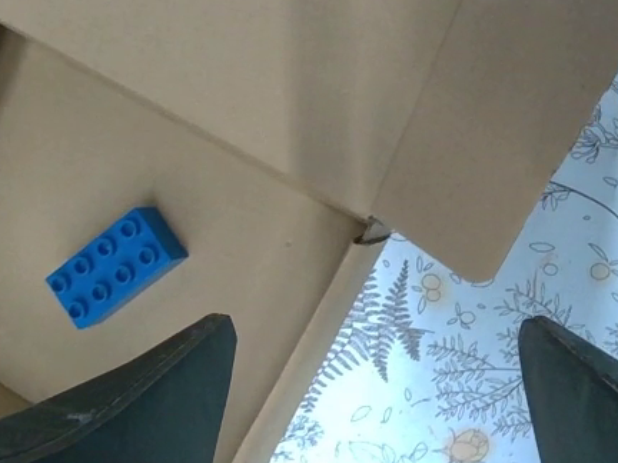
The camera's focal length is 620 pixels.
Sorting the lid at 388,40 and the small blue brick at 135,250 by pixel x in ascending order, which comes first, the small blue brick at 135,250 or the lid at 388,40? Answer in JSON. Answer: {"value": "the small blue brick"}
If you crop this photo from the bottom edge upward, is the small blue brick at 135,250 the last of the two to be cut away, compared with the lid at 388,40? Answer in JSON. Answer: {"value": "no"}
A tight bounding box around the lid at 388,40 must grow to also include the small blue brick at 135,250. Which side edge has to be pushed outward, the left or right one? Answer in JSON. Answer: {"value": "left"}
